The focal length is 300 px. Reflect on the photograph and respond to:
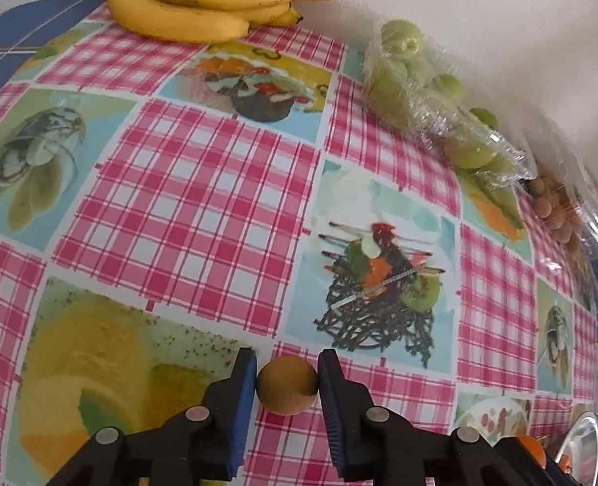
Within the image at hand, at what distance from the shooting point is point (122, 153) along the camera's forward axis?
0.153 metres

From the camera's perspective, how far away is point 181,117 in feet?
0.575

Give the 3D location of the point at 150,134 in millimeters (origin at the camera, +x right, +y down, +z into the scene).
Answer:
(-91, -70, 163)

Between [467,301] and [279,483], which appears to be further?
[467,301]

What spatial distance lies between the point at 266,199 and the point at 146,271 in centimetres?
7.6

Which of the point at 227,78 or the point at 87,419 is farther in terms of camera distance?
the point at 227,78

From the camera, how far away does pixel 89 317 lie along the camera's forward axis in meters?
0.114

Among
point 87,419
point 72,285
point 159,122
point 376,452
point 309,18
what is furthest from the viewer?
point 309,18

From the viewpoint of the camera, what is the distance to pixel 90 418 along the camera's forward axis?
0.095 m

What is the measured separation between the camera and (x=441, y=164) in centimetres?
24.6

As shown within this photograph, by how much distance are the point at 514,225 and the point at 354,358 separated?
23.9 centimetres

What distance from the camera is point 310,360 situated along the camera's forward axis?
0.142 m

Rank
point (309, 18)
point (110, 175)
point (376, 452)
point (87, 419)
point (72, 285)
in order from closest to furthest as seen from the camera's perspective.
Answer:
point (376, 452), point (87, 419), point (72, 285), point (110, 175), point (309, 18)

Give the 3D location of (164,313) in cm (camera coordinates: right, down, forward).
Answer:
(-6.3, 3.2, 12.8)

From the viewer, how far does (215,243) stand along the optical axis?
150mm

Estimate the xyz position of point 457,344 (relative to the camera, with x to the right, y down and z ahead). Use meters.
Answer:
(0.108, 0.065, 0.176)

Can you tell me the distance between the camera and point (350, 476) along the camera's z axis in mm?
55

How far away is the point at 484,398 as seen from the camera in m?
0.167

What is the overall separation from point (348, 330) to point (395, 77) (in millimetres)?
176

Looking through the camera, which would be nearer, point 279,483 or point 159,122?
point 279,483

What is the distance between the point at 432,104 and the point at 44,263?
0.268 meters

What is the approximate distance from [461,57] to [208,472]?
42.2cm

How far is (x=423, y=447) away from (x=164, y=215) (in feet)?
0.494
